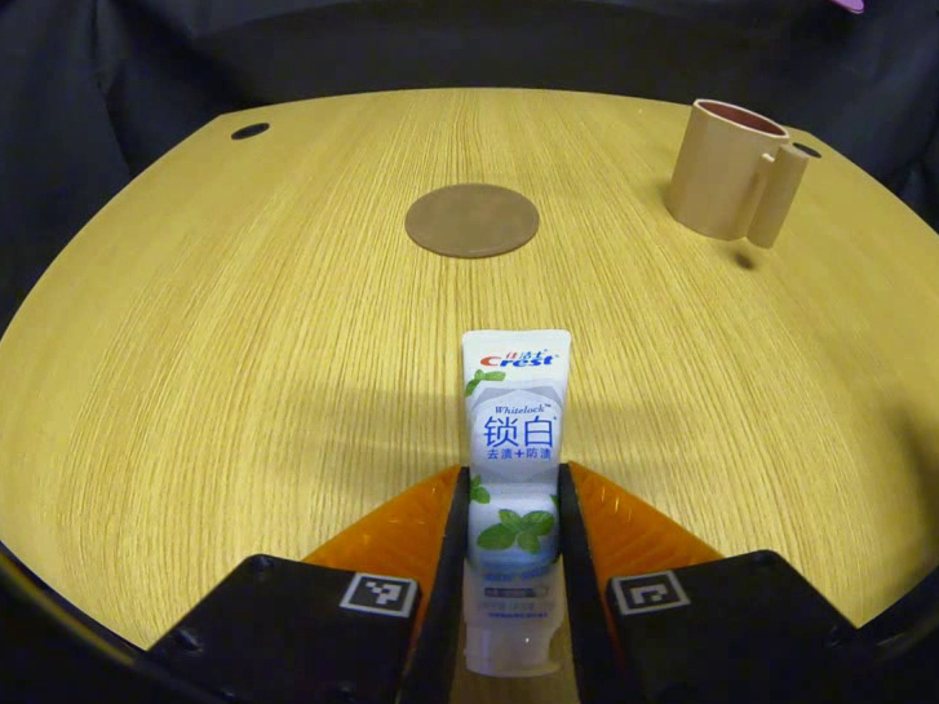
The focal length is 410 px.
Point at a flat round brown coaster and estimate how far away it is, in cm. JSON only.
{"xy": [470, 220], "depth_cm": 28.4}
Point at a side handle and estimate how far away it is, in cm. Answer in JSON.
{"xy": [778, 198], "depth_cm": 22.0}
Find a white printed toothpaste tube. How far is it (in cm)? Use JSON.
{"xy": [514, 439], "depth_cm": 12.9}
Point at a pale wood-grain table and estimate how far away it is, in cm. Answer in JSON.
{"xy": [212, 349], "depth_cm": 19.0}
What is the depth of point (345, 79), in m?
0.476
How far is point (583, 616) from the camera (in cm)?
6.2
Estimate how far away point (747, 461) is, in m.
0.164
